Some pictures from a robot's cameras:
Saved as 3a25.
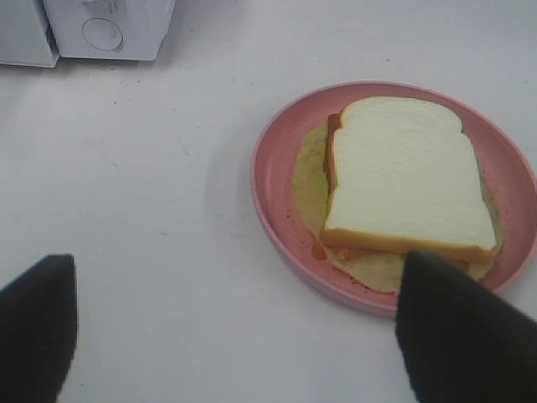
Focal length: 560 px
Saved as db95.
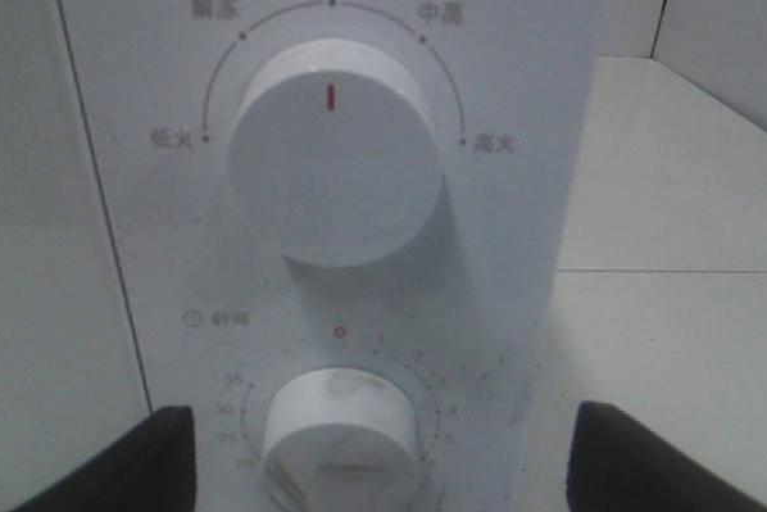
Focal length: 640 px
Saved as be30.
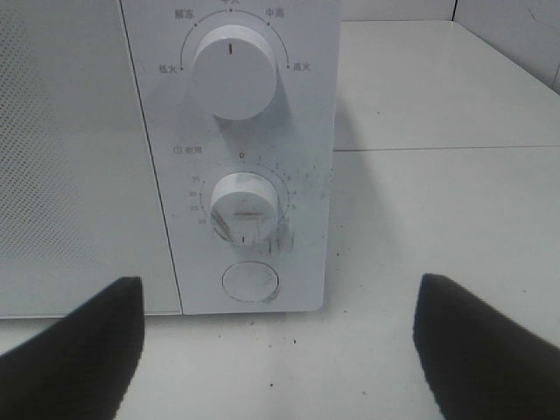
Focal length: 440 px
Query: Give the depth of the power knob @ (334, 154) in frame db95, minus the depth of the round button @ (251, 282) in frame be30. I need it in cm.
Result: -17.1 centimetres
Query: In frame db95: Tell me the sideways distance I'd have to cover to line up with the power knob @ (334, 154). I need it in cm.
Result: Left by 0.8 centimetres
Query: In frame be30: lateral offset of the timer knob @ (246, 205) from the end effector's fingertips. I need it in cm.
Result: Left by 1.5 centimetres
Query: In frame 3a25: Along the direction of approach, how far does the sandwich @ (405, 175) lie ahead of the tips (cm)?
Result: 25.9 centimetres
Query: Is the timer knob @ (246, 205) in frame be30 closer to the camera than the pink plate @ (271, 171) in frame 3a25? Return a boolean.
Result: True
